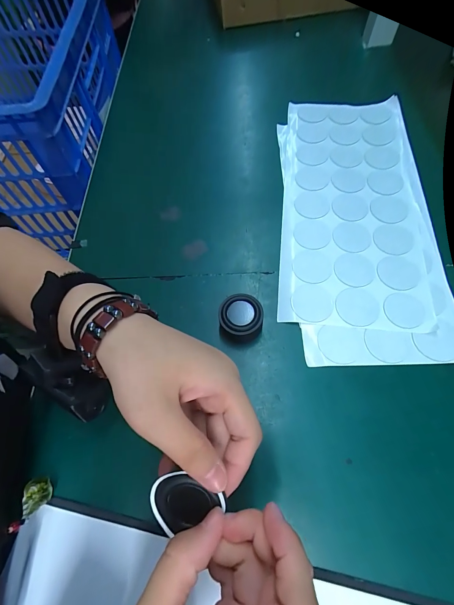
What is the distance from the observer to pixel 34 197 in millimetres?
454

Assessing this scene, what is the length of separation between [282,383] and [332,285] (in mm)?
107

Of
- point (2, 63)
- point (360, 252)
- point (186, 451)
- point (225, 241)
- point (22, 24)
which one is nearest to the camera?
point (186, 451)

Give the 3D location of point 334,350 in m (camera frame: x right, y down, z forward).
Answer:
(0.095, 0.042, 0.256)

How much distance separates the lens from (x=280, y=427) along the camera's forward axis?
23.6 centimetres

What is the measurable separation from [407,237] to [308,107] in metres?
0.216

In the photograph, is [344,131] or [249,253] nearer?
[249,253]

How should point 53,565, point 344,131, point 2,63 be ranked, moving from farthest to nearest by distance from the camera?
1. point 2,63
2. point 344,131
3. point 53,565

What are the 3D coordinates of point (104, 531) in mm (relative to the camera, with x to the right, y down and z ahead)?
(-91, 170, 214)

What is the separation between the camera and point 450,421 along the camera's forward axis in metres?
0.225

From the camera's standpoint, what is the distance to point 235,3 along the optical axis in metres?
0.427

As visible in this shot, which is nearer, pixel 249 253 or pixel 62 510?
pixel 62 510

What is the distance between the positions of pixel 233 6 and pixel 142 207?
0.327 m

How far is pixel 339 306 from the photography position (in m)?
0.271

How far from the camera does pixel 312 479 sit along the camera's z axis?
0.220 meters

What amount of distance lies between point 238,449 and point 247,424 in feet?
0.050

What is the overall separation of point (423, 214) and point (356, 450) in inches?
10.02

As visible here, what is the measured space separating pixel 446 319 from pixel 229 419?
8.78 inches

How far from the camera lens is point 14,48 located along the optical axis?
2.265ft

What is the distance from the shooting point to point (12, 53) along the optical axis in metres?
0.703

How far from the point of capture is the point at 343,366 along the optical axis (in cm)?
24.9

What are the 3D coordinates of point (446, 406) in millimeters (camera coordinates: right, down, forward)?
(174, 83, 229)

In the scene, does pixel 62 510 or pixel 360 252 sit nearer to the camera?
pixel 62 510
